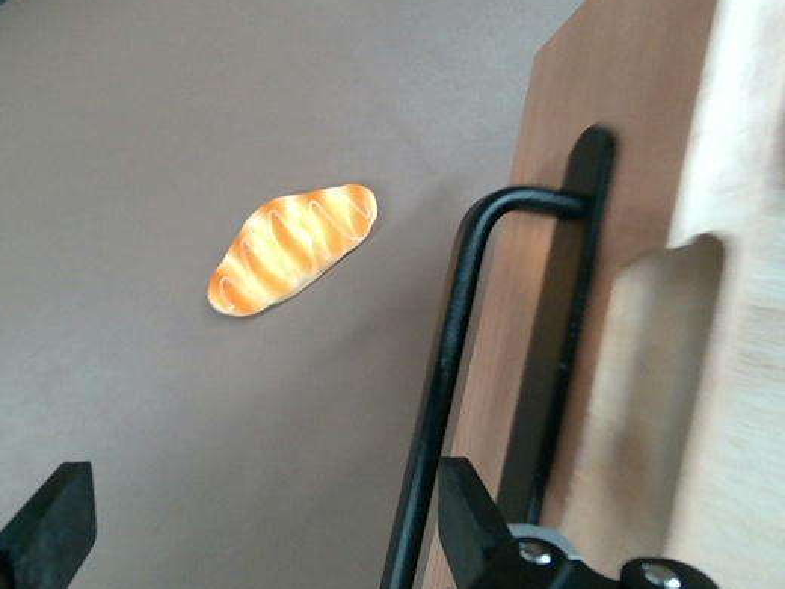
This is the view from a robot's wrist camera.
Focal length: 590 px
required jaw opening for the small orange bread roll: 0.060 m
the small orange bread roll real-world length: 0.128 m
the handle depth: 0.180 m
